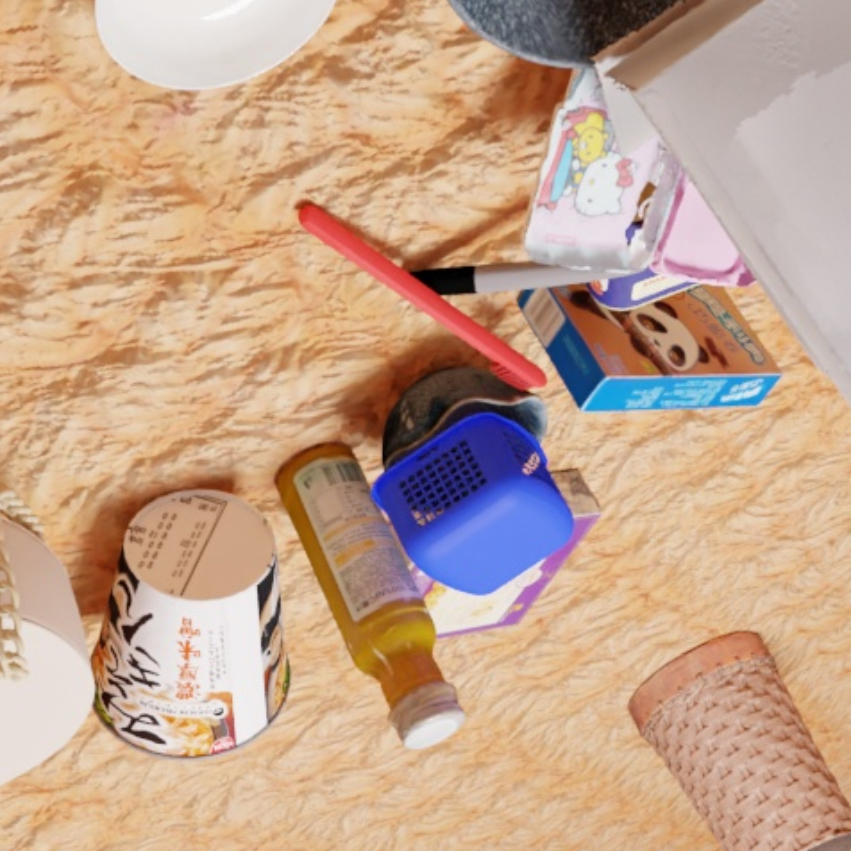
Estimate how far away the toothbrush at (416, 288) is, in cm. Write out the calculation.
Opposite edges: (296, 205), (540, 387)
Physical size across the view ≈ 16.5 cm
Size in pixels = √((540 − 296)² + (387 − 205)²) = 304 px
Focal length ≈ 1640 px
Depth = focal length × physical size ÷ size in pixels = 1640 × 16.5 ÷ 304 = 89.0 cm
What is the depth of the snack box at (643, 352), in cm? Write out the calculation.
Opposite edges: (518, 298), (778, 379)
Physical size across the view ≈ 16.4 cm
Size in pixels = √((778 − 518)² + (379 − 298)²) = 272 px
Depth = focal length × physical size ÷ size in pixels = 1640 × 16.4 ÷ 272 = 98.9 cm
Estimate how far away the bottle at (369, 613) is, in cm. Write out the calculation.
Opposite edges: (309, 446), (440, 742)
Physical size across the view ≈ 19.0 cm
Size in pixels = √((440 − 309)² + (742 − 446)²) = 324 px
Depth = focal length × physical size ÷ size in pixels = 1640 × 19.0 ÷ 324 = 96.2 cm
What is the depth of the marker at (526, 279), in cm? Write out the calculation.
Opposite edges: (422, 283), (640, 270)
Physical size across the view ≈ 11.8 cm
Size in pixels = √((640 − 422)² + (283 − 270)²) = 218 px
Depth = focal length × physical size ÷ size in pixels = 1640 × 11.8 ÷ 218 = 88.8 cm
